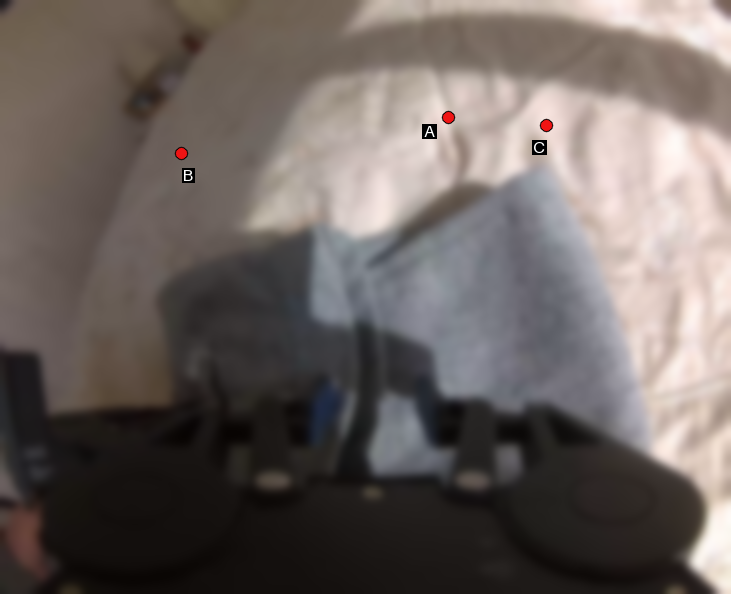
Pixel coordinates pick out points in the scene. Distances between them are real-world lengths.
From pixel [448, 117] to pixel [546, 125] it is 8.0 cm.
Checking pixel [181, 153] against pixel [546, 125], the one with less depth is pixel [546, 125].
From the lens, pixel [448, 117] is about 24.2 cm away.
